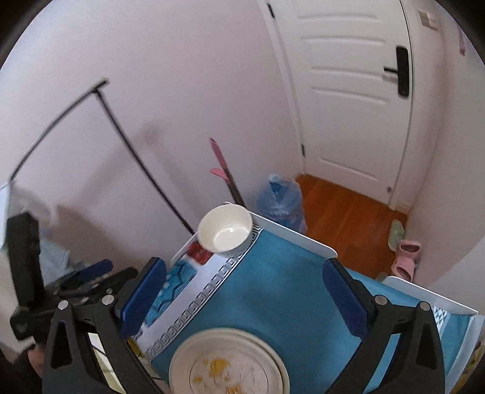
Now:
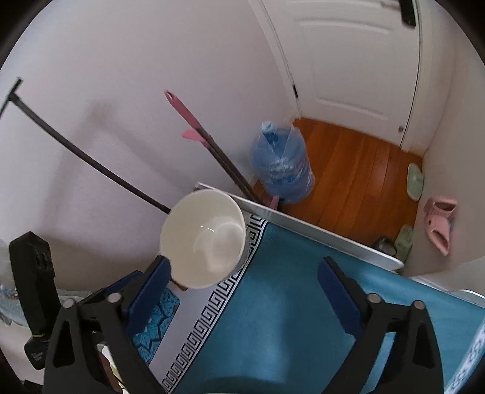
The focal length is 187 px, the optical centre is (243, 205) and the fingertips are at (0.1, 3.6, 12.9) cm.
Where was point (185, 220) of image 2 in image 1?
[215, 221]
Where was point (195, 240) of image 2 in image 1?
[219, 234]
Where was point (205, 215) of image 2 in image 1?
[230, 220]
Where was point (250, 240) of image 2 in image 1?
[251, 238]
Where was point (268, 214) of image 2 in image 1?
[267, 224]
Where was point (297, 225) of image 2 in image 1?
[289, 234]
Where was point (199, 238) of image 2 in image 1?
[220, 233]
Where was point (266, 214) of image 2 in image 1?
[266, 223]
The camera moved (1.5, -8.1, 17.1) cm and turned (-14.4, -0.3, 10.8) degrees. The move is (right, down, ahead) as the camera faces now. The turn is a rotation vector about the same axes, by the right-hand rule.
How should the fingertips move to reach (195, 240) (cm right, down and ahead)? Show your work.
Same point in image 1: (219, 234)
Lens distortion: small
Without the rotation = (219, 234) rotated by (14.4, 0.3, -10.8) degrees = (222, 191)
Parallax in y = 191 − 240 = -49 px
Pixels from centre = 191 − 205 = -14 px
Depth = (focal length × move down − pixels from centre × move ahead) / parallax = (187 × (-8.1) − (-14) × 17.1) / (-49) = (-1514.7 − (-239.4)) / (-49) = -1275.3 / (-49) = 26.0 cm
Right of the camera ≈ -7.0 cm
Down from the camera ≈ 5.0 cm
From the fingertips = (right, down, depth) − fingertips = (-7.0, 5.0, 26.0) − (0.1, 3.6, 12.9) = (-7.1, 1.4, 13.1) cm
Between the fingers? no
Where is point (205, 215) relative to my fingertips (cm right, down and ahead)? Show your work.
Same point in image 1: (230, 220)
Lens distortion: small
Without the rotation = (230, 220) rotated by (14.4, 0.3, -10.8) degrees = (229, 175)
Parallax in y = 175 − 215 = -40 px
Pixels from centre = 175 − 205 = -30 px
Depth = (focal length × move down − pixels from centre × move ahead) / parallax = (187 × (-8.1) − (-30) × 17.1) / (-40) = (-1514.7 − (-513)) / (-40) = -1001.7 / (-40) = 25.0 cm
Right of the camera = (x − centre x) × depth / focal length = (205 − 243) × 25.0 / 187 = -5.1 cm
Down from the camera = (y − centre y) × depth / focal length = (215 − 205) × 25.0 / 187 = 1.3 cm
From the fingertips = (right, down, depth) − fingertips = (-5.1, 1.3, 25.0) − (0.1, 3.6, 12.9) = (-5.2, -2.3, 12.1) cm
Between the fingers? no
